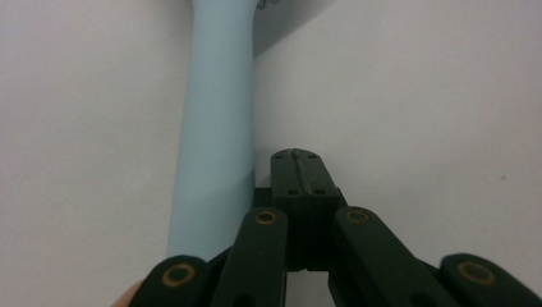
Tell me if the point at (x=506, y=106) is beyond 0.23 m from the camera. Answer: No.
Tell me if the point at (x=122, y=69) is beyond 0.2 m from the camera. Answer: No.
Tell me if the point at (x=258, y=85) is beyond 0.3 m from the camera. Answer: No.
